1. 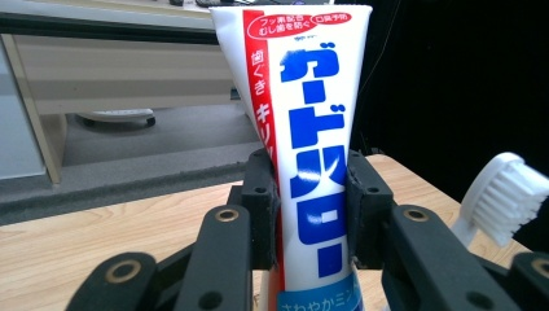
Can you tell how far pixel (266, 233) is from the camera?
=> About 0.080 m
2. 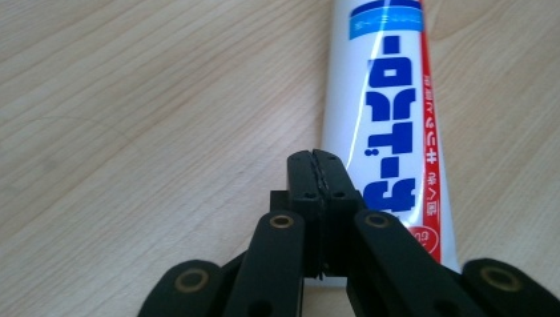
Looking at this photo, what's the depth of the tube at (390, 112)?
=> About 0.118 m
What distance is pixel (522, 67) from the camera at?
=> About 0.157 m
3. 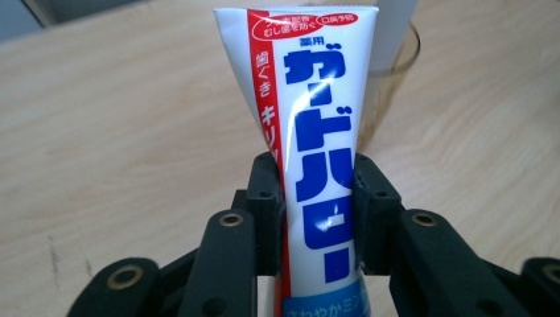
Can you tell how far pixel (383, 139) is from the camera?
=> About 0.269 m
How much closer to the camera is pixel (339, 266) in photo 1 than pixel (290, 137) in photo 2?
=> 0.046 m
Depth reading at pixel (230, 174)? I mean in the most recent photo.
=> About 0.246 m
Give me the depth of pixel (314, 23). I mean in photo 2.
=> About 0.158 m
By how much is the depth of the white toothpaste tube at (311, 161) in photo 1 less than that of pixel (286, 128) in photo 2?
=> 0.046 m
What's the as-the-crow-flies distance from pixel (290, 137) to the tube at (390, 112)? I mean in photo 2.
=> About 0.045 m
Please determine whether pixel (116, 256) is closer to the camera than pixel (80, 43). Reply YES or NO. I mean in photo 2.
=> YES
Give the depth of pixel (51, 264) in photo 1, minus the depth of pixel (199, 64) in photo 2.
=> 0.129 m
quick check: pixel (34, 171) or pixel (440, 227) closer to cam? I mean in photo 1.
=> Pixel (440, 227)
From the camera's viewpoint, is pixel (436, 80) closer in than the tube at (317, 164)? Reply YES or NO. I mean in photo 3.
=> NO
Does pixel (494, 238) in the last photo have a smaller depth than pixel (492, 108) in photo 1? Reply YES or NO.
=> YES
